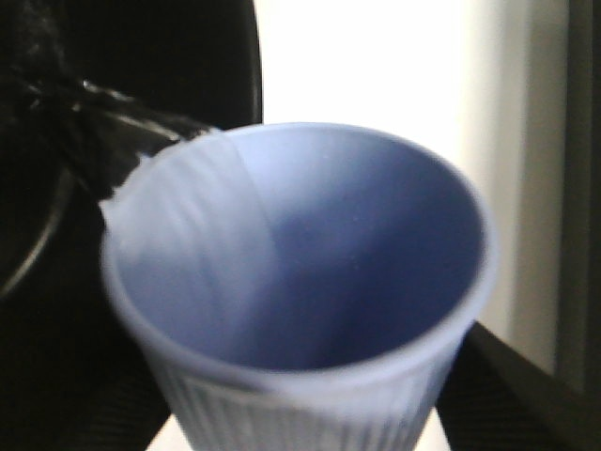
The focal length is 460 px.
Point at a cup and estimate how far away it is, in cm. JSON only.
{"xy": [299, 310], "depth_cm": 15.8}
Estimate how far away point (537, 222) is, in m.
0.321
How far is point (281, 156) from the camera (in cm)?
13.1
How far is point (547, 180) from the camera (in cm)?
32.7
